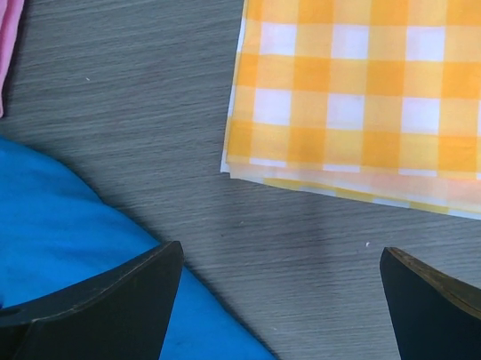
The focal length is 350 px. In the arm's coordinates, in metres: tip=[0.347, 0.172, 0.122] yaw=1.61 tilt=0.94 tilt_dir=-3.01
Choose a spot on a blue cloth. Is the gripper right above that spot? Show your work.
Blue cloth: at (62, 237)
Spot straight below the gripper: (300, 246)
Error right in the picture ~ -0.168 m
Error up in the picture ~ 0.005 m
Picture right, in the arm's axes = (cos(yaw), sin(yaw)) = (cos(1.61), sin(1.61)) = (-0.039, 0.999)
Picture up, in the arm's axes = (-sin(yaw), cos(yaw)) = (-0.999, -0.039)
Move = error right * picture right + error up * picture up = -0.168 * (-0.039, 0.999) + 0.005 * (-0.999, -0.039) = (0.002, -0.168) m
New position = tip + move = (0.347, 0.172) + (0.002, -0.168) = (0.349, 0.004) m
Length of the move = sqrt(0.002**2 + (-0.168)**2) = 0.168 m
Lined up (within 0.02 m)? 0.168 >= 0.02, so no
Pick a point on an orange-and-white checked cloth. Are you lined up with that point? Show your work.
Orange-and-white checked cloth: at (423, 104)
Spot straight below the gripper: (300, 246)
Error right in the picture ~ 0.087 m
Error up in the picture ~ 0.100 m
Picture right, in the arm's axes = (cos(yaw), sin(yaw)) = (cos(1.61), sin(1.61)) = (-0.039, 0.999)
Picture up, in the arm's axes = (-sin(yaw), cos(yaw)) = (-0.999, -0.039)
Move = error right * picture right + error up * picture up = 0.087 * (-0.039, 0.999) + 0.100 * (-0.999, -0.039) = (-0.103, 0.083) m
New position = tip + move = (0.347, 0.172) + (-0.103, 0.083) = (0.244, 0.255) m
Length of the move = sqrt((-0.103)**2 + 0.083**2) = 0.132 m
Lined up (within 0.02 m)? 0.132 >= 0.02, so no
